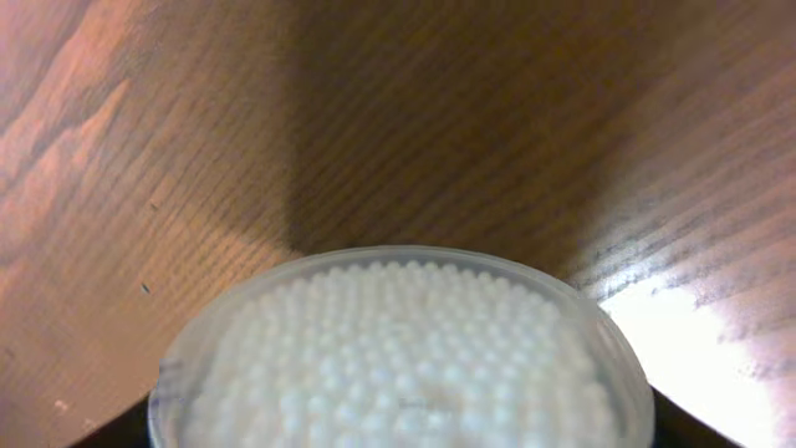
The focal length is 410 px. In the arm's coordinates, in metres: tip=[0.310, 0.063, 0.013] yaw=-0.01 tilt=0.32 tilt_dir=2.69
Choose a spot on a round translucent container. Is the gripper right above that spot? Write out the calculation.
Round translucent container: at (476, 261)
Where the gripper would land: (419, 316)
Offset right in the picture: about 0.016 m
Offset up in the picture: about 0.020 m
Picture right, in the arm's axes = (cos(yaw), sin(yaw)) = (cos(-0.01), sin(-0.01)) = (1.000, -0.010)
Picture up, in the arm's axes = (-sin(yaw), cos(yaw)) = (0.010, 1.000)
Move = offset right * picture right + offset up * picture up = 0.016 * (1.000, -0.010) + 0.020 * (0.010, 1.000) = (0.016, 0.020) m
Target = tip + move = (0.310, 0.063) + (0.016, 0.020) = (0.326, 0.083) m
Distance to move = sqrt(0.016^2 + 0.020^2) = 0.026 m
Lined up (within 0.02 m)? 0.026 >= 0.02, so no
